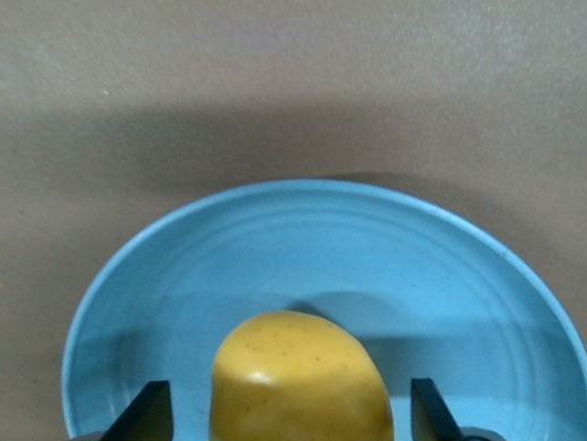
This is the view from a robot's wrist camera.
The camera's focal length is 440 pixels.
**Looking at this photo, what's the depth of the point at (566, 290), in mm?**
The point at (566, 290) sits about 167 millimeters away.

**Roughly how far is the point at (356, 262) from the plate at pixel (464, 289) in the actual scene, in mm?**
Around 43 millimeters, point to point.

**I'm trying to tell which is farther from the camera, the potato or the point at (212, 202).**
The farther one is the point at (212, 202).

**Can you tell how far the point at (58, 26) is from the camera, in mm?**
About 174 millimeters.

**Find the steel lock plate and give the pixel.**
No steel lock plate in view, so I can't say.

